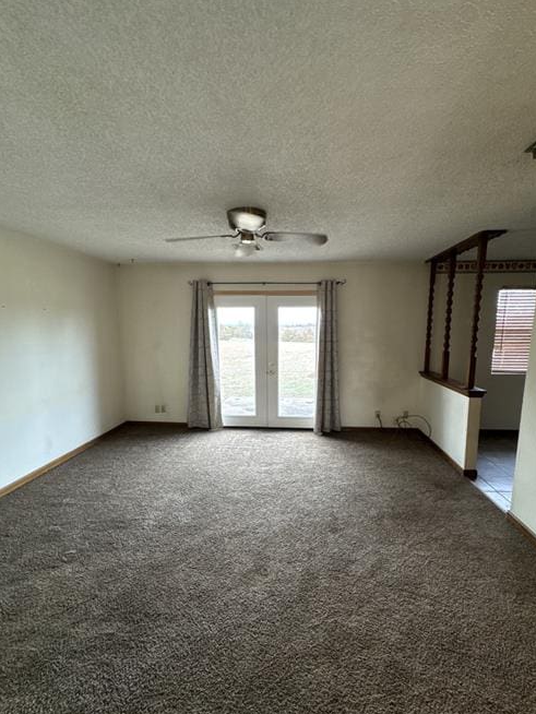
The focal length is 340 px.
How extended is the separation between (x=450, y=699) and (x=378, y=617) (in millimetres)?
431

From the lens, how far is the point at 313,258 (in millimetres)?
4335

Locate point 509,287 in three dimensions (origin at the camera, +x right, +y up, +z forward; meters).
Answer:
(3.25, 0.91, 4.50)

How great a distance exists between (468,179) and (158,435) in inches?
169

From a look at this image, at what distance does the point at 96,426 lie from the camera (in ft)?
14.5

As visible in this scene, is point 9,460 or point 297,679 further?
point 9,460

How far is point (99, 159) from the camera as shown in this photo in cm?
189

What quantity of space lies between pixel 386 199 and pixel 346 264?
223cm

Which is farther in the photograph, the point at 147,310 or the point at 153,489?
the point at 147,310

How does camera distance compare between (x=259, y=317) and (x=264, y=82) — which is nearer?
(x=264, y=82)

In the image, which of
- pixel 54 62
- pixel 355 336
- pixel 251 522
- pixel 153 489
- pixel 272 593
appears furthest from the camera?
pixel 355 336

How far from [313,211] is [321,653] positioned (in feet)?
9.08

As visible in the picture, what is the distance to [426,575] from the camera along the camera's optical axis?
1935 millimetres

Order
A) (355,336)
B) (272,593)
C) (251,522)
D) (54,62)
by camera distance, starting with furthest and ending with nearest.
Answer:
(355,336) > (251,522) > (272,593) > (54,62)

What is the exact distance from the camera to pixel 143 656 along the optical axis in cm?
147

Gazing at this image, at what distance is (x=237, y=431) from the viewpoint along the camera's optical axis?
15.6 ft

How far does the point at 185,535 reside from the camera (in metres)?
2.38

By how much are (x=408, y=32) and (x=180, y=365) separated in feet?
14.4

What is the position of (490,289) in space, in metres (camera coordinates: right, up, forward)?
(3.00, 0.88, 4.52)

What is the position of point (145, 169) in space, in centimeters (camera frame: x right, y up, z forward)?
(-69, 104, 199)

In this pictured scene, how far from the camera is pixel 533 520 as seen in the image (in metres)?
2.27

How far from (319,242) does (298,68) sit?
4.82 ft

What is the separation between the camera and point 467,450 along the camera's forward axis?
3.26 meters
